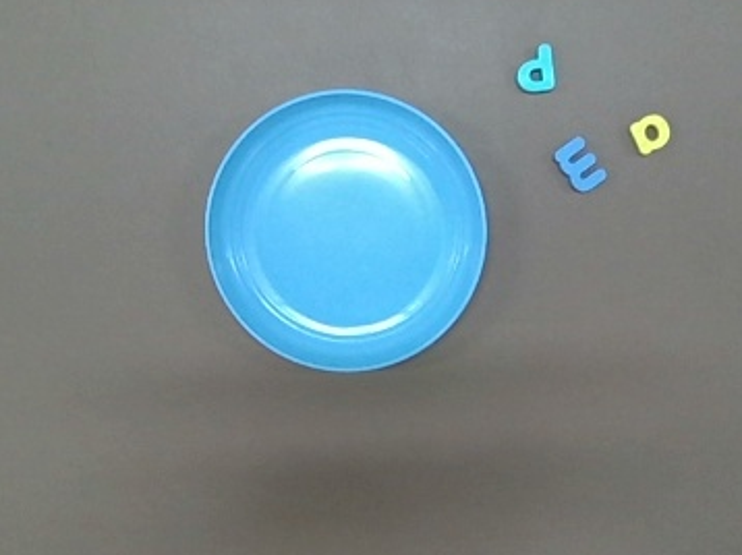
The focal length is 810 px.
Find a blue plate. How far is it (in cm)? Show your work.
Pixel: (347, 216)
Endpoints: (206, 230), (486, 230)
Apparent size = 486 - 206 = 280 px
Actual size: about 19.8 cm
Depth = focal length * actual size / apparent size = 810 * 19.8 / 280 = 57.3 cm
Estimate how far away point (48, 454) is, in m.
0.620
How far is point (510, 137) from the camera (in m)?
0.575
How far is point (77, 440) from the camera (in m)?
0.617
